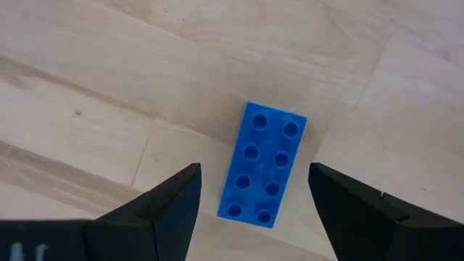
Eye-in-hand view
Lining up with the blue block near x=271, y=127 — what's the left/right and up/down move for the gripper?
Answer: 0.9 cm to the right and 1.6 cm up
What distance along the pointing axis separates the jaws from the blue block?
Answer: 1.8 cm
